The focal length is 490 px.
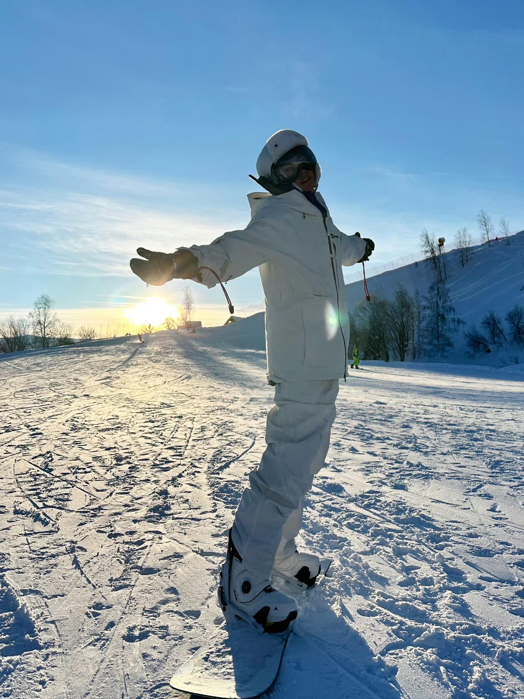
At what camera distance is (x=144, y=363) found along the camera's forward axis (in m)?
15.8

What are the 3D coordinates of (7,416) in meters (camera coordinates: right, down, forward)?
(-3.88, 1.00, 7.57)

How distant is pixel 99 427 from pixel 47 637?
4.68 m

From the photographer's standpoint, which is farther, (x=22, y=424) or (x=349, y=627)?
(x=22, y=424)

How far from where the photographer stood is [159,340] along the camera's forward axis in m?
26.4

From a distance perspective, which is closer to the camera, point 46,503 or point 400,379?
point 46,503

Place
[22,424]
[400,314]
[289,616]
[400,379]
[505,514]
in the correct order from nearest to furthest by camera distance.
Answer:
[289,616], [505,514], [22,424], [400,379], [400,314]

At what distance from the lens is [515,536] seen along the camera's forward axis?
3.41m

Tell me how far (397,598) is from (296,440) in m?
1.03

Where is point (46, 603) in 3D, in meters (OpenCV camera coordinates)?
(-1.09, 1.27, 2.61)

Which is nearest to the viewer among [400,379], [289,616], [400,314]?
[289,616]

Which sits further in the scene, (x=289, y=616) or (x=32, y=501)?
(x=32, y=501)

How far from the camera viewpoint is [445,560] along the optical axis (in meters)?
3.08

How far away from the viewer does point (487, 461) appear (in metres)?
5.28

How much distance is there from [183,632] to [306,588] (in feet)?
2.45

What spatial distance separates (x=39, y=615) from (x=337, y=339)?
198 cm

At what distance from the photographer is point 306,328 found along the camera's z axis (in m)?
2.40

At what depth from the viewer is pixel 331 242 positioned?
2.58 m

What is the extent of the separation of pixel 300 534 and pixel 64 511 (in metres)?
1.80

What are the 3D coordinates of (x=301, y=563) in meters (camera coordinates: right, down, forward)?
(0.22, 1.16, 2.84)

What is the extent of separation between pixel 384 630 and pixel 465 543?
114cm

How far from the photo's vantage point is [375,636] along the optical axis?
2.39 m

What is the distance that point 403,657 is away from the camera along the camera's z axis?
7.34ft
